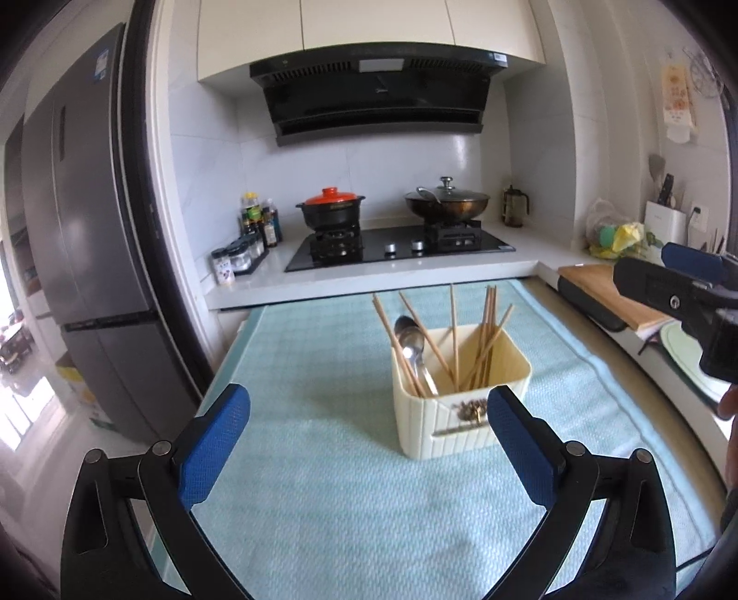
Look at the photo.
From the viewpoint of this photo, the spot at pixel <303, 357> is 575 millimeters away.
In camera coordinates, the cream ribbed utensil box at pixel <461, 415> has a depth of 297 millimeters.
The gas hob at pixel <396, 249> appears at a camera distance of 951 millimeters.
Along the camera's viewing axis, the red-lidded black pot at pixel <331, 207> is 917 millimeters out.
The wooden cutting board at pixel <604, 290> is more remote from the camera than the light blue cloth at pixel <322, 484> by 198 millimeters.
